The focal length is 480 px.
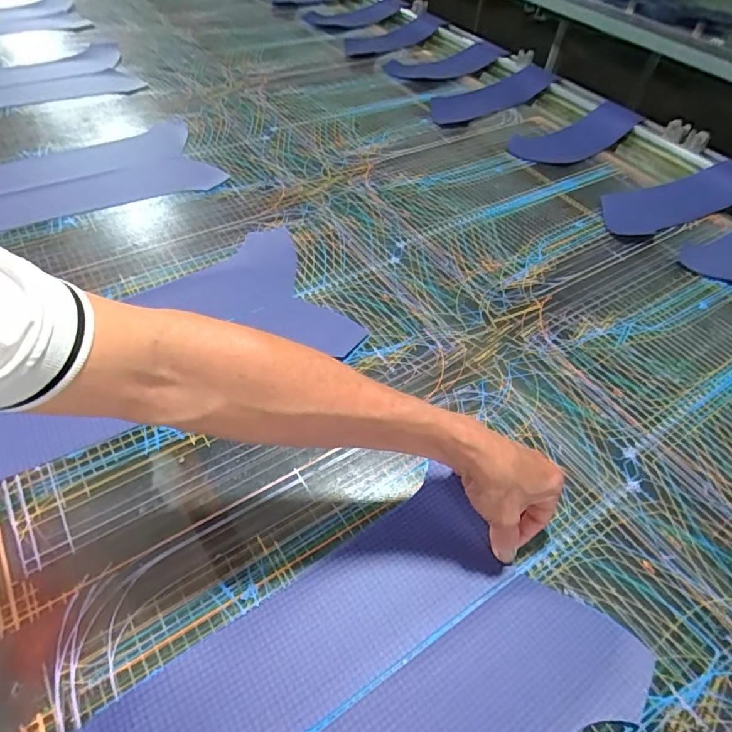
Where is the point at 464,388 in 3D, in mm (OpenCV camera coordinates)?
(109, 25, 535)

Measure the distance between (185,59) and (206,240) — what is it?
706 millimetres

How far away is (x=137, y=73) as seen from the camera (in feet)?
3.402

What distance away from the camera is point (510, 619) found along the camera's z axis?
390 millimetres

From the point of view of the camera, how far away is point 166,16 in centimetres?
131.7

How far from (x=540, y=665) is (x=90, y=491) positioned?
1.329ft

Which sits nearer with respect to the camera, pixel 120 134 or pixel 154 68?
pixel 120 134

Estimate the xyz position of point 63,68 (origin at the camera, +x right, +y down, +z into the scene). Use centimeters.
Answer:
(-64.0, -62.9, 102.6)

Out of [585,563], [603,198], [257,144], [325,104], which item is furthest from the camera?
[325,104]

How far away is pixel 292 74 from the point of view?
107.5 centimetres

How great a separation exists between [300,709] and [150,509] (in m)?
0.207

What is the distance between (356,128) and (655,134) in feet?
1.767

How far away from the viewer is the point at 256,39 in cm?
121.7

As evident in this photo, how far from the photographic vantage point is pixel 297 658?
36.4cm

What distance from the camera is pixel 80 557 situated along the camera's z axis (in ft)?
1.315

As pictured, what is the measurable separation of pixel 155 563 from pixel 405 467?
233 mm

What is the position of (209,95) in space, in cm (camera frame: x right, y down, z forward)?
(-31.7, -55.0, 98.4)

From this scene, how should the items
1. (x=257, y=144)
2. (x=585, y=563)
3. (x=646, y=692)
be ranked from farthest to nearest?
1. (x=257, y=144)
2. (x=585, y=563)
3. (x=646, y=692)

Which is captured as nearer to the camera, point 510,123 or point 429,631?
point 429,631

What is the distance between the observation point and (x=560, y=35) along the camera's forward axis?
61.79 inches

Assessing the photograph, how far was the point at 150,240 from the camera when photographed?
2.189 ft

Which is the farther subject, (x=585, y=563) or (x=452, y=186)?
(x=452, y=186)

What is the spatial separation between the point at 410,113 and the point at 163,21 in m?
0.853
